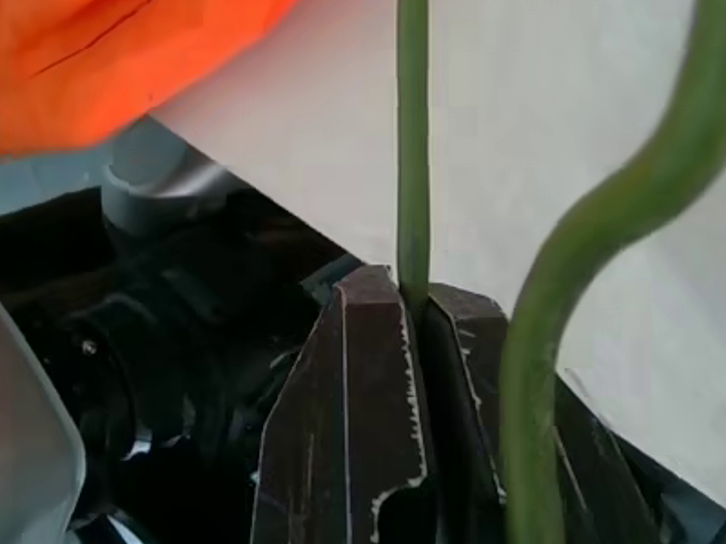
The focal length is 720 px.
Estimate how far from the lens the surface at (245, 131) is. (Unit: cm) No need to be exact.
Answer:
I'd say 23 centimeters.
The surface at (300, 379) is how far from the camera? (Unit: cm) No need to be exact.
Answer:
Roughly 7 centimeters from the viewpoint.
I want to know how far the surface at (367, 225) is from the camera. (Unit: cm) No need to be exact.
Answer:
I'd say 21 centimeters.
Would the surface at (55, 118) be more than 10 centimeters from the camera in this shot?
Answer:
Yes
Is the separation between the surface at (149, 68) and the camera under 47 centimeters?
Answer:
Yes
